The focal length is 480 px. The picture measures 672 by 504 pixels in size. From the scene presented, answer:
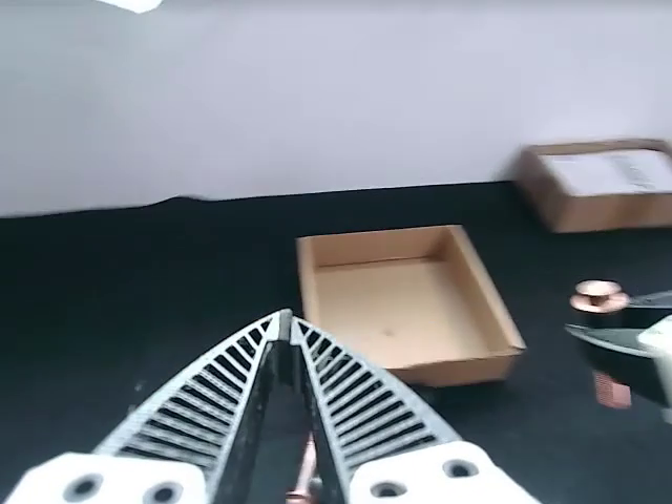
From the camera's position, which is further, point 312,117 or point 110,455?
point 312,117

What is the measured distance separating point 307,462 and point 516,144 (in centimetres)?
45.3

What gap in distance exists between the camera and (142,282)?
1.416 ft

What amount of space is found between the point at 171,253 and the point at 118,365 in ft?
0.425

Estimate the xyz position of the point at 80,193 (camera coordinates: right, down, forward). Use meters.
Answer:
(-0.276, -0.057, 0.538)

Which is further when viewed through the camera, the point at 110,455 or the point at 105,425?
the point at 105,425

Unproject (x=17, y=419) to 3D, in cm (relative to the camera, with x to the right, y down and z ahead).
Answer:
(-21.2, 12.0, 32.8)

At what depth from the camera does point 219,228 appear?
1.647 ft

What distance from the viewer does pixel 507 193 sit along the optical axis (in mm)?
607

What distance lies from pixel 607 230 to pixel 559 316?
0.180 metres

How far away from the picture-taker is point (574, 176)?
0.554 meters

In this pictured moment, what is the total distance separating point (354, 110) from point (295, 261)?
183 millimetres

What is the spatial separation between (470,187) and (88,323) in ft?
1.501

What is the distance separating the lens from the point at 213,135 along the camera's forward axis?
0.520m

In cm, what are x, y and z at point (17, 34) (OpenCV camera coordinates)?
(-27.7, -18.9, 42.7)

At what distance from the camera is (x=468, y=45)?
1.639 ft

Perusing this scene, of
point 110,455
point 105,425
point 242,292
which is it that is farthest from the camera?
point 242,292

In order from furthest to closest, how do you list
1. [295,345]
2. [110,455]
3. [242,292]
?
[242,292]
[295,345]
[110,455]

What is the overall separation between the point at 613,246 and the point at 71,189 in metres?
0.610

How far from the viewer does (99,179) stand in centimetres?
53.1

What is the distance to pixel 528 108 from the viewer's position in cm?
56.0

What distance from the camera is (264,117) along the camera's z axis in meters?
0.515

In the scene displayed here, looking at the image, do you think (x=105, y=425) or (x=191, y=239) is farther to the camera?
(x=191, y=239)
